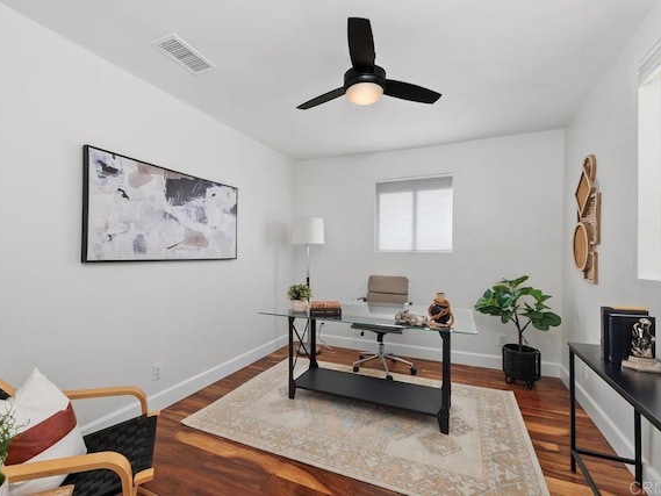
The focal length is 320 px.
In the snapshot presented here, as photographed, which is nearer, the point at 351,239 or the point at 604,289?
the point at 604,289

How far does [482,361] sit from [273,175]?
3.40 metres

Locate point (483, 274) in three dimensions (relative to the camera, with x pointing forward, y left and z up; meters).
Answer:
(3.82, -1.78, -0.31)

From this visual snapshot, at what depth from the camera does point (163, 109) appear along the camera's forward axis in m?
2.65

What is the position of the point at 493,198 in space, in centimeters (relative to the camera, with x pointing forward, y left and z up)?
(379, -187, 58)

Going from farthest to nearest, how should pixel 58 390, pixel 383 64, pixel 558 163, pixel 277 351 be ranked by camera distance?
pixel 277 351 → pixel 558 163 → pixel 383 64 → pixel 58 390

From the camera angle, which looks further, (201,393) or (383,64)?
(201,393)

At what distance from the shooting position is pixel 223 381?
3203mm

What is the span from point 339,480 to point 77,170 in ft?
8.34

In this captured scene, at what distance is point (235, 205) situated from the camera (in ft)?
11.4

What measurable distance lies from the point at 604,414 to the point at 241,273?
3335 mm

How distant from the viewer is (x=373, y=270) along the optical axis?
4303mm

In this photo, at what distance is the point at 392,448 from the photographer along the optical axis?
2.16 metres

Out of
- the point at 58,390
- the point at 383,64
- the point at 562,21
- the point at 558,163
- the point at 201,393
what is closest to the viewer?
the point at 58,390

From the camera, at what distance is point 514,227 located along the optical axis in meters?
3.71

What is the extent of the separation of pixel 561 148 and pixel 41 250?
4646 mm

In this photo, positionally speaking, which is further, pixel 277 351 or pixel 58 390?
pixel 277 351

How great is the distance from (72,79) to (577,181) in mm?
4129

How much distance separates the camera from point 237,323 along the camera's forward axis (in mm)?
3536

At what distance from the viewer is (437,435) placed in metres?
2.33

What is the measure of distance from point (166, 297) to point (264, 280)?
4.78 ft

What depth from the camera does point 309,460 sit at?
202cm

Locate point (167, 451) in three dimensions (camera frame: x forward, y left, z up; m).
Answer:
(2.08, 1.08, -1.34)
